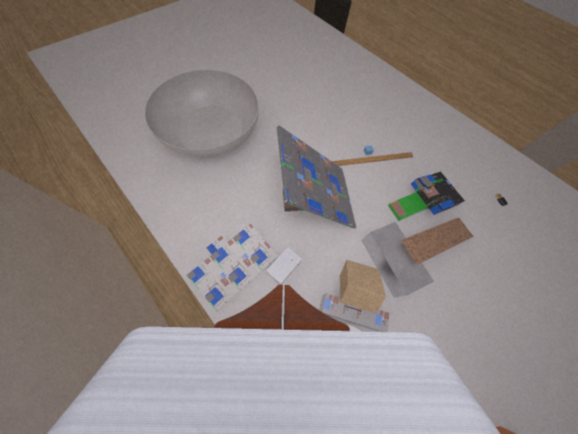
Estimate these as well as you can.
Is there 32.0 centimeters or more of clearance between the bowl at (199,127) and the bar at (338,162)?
No
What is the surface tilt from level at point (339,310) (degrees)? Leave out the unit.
0
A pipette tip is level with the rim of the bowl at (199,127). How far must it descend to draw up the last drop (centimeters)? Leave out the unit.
7.1
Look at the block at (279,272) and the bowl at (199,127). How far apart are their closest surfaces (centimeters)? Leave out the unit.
25.6
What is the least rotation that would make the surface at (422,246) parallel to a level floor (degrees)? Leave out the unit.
17
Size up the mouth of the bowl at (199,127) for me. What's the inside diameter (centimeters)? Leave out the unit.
25.7
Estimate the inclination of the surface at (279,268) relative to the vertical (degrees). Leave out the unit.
90
